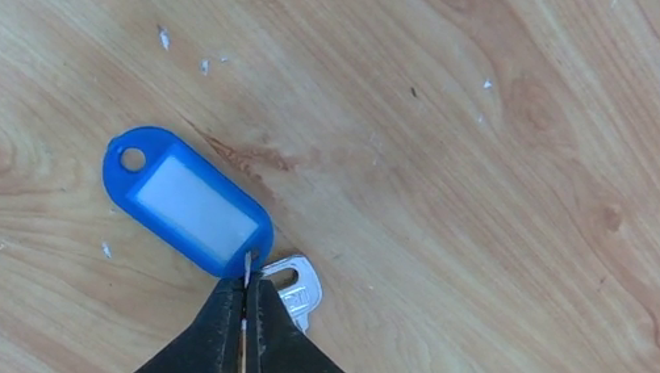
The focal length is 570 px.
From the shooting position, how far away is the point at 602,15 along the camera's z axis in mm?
158

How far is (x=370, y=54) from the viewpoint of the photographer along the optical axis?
0.465 feet

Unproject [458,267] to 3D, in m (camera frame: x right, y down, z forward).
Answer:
(0.037, 0.024, 0.172)

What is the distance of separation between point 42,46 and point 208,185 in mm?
48

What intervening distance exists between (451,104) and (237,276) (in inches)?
2.79

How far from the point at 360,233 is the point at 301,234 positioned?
1.7 centimetres

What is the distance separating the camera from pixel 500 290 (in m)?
0.180

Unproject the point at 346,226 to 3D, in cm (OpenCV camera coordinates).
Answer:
(0.4, 1.1, 15.6)

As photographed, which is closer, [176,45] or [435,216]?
[176,45]

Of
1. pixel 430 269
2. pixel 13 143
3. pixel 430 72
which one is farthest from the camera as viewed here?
pixel 430 269

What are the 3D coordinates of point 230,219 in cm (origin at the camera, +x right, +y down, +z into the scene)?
(-2.4, 0.8, 13.6)

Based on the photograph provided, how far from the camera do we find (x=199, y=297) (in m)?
0.149

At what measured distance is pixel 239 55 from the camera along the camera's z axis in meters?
0.132

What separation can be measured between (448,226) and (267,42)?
7.4 centimetres

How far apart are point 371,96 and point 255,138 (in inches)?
1.21

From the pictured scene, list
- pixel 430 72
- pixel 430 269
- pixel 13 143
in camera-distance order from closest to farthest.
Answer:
pixel 13 143
pixel 430 72
pixel 430 269

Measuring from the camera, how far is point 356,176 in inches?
5.98

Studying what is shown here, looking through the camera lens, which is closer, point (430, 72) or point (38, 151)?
point (38, 151)

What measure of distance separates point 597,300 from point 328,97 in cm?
11.7

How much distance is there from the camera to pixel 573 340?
198mm

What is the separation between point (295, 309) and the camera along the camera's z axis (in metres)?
0.154

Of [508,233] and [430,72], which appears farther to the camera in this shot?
[508,233]

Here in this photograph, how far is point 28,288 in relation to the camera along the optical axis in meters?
0.133
